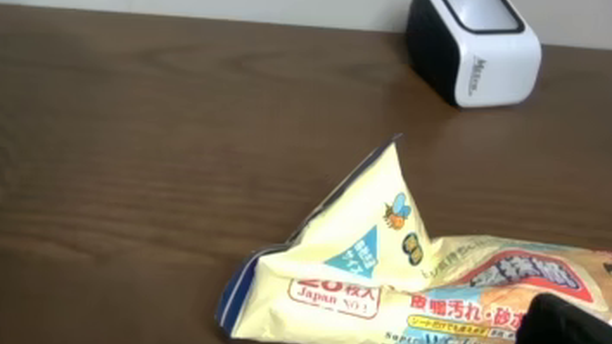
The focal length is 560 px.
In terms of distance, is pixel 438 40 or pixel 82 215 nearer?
pixel 82 215

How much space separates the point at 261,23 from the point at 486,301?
0.42 m

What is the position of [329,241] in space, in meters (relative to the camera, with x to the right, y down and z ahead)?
(0.010, 0.031, 0.265)

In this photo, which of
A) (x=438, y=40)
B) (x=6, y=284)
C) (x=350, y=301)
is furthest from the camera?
(x=438, y=40)

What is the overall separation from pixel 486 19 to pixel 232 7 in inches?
10.06

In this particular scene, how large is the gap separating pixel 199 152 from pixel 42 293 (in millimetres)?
152

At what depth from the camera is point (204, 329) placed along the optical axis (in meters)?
0.29

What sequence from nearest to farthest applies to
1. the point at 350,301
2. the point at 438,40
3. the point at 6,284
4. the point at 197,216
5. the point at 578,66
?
the point at 350,301 < the point at 6,284 < the point at 197,216 < the point at 438,40 < the point at 578,66

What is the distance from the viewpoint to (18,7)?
0.54 m

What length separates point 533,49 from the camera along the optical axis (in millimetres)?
506

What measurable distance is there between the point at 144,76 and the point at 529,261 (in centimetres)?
33.4

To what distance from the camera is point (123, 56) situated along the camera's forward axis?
1.618ft

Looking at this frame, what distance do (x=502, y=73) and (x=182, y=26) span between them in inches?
12.22

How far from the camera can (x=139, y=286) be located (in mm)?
298

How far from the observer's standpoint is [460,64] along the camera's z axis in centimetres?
48.6

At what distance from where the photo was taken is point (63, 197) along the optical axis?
0.34 metres

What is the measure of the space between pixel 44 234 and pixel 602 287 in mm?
288

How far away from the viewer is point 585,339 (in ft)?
0.28

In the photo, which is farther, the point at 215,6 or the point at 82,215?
the point at 215,6

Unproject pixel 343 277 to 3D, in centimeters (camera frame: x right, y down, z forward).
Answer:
(1.6, 4.7, 26.0)

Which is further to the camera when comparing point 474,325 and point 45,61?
point 45,61

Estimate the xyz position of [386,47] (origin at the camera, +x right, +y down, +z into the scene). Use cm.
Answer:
(8.3, -13.2, 59.8)

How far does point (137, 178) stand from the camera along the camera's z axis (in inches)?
14.39
